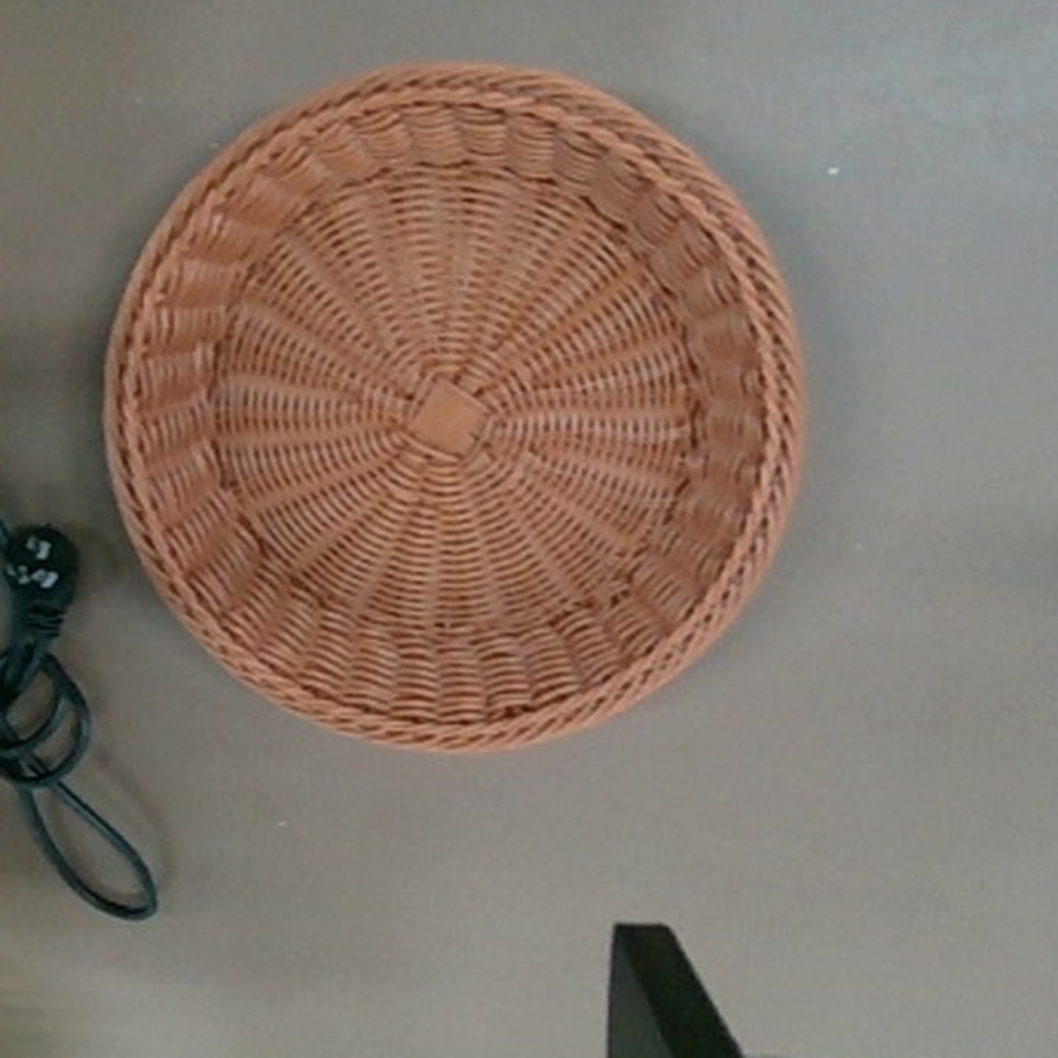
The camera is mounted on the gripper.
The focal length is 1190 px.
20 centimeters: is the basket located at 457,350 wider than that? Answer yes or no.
Yes
